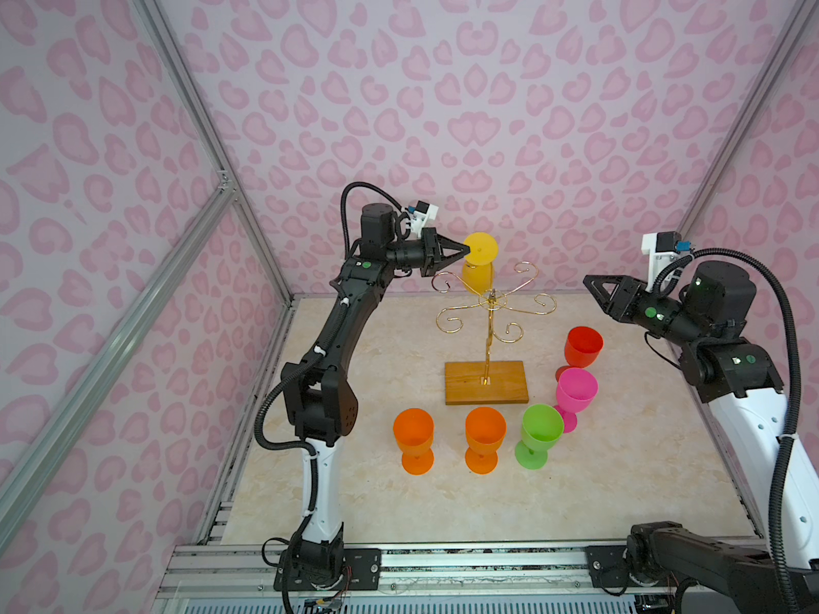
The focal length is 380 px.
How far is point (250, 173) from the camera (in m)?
0.949
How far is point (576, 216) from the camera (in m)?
1.057
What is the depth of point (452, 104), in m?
0.850
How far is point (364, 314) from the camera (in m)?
0.651
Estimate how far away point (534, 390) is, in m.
1.005
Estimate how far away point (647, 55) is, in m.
0.778
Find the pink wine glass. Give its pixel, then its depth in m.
(576, 391), 0.820 m
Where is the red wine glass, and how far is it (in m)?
(582, 345), 0.916 m
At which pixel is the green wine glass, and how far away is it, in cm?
(542, 428), 82.3 cm
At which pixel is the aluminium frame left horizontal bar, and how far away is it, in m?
(206, 220), 0.833 m
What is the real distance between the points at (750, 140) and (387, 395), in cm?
104.2
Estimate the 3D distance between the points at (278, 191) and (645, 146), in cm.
91.5
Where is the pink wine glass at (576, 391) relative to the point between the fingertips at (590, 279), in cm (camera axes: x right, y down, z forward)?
2.7, 21.9, 16.1
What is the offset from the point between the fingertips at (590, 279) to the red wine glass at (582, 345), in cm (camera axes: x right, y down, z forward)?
7.5, 12.6, 25.6
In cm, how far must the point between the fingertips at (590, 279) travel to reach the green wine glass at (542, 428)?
34.4
